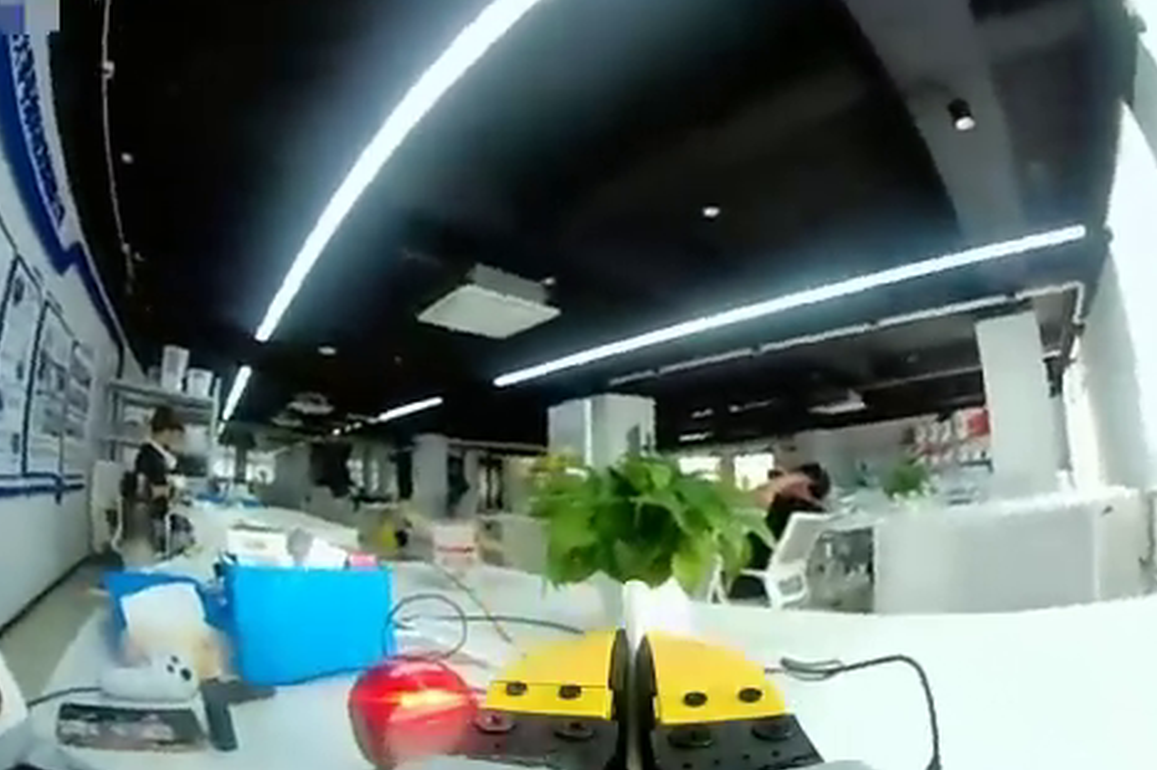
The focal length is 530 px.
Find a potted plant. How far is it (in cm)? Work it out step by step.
Position in the image: (644, 522)
Opposite edges: (647, 454), (655, 588)
Apparent size = sqrt((655 - 647)**2 + (588 - 454)**2) = 134 px
True size ~ 19.8 cm
Distance = focal length * true size / apparent size = 530 * 19.8 / 134 = 78.3 cm
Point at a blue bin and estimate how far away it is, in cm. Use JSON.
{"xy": [304, 624], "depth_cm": 46.9}
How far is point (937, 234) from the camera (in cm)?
322.5
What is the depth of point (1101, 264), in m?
3.298
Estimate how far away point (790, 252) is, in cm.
356.1
